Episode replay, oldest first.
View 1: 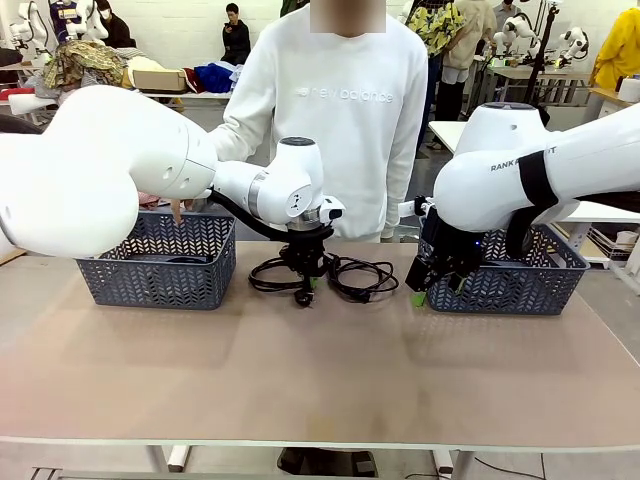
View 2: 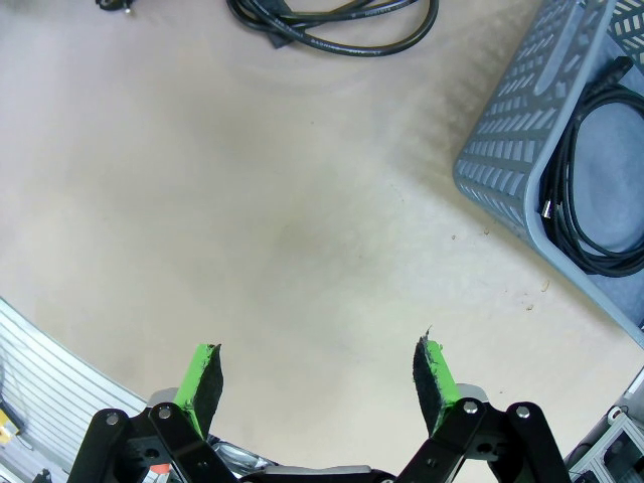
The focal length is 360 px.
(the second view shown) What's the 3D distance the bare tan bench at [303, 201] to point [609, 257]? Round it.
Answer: around 0.27 m
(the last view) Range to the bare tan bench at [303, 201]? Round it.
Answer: around 0.25 m
